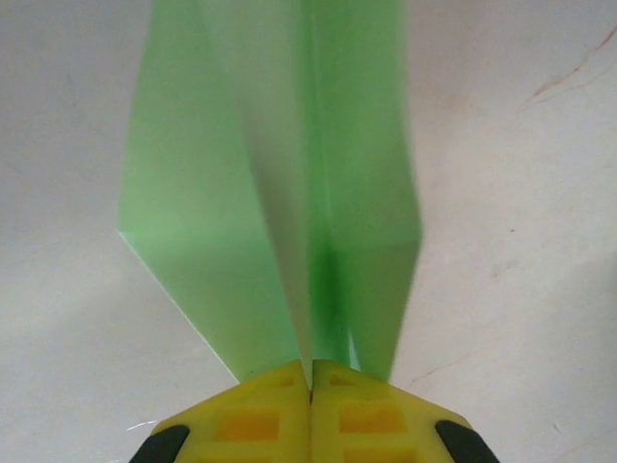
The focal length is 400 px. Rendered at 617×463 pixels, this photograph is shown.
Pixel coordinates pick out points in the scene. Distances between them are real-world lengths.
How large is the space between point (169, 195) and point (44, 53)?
0.127 ft

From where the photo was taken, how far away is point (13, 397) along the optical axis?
0.104 metres

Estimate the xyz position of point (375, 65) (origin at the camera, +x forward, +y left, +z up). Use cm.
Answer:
(9.5, -1.6, 4.0)

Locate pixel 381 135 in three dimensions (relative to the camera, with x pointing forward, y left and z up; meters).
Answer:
(0.100, -0.018, 0.024)

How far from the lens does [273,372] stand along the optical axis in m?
0.082

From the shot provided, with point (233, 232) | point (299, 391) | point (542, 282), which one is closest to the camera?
point (299, 391)

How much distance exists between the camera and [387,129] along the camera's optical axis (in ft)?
0.327

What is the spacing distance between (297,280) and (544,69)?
0.085 m

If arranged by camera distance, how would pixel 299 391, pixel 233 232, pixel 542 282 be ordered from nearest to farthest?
pixel 299 391
pixel 233 232
pixel 542 282

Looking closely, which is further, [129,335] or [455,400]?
[455,400]

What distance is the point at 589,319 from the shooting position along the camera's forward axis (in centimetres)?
13.0

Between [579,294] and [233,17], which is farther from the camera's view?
[579,294]

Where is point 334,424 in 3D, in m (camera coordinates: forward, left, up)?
(0.064, -0.004, -0.031)

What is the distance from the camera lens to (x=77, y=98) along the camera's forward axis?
0.284 feet

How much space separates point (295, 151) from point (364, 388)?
2.19 inches

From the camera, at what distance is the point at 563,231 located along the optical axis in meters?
0.118

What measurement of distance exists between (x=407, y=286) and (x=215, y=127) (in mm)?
68

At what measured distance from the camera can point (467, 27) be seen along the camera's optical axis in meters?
0.096

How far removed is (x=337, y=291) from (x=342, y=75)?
0.182 ft

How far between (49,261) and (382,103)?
90 mm

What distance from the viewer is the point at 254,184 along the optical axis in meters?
0.097

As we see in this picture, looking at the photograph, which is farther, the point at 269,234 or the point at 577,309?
the point at 577,309

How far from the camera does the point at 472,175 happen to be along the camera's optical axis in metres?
0.108
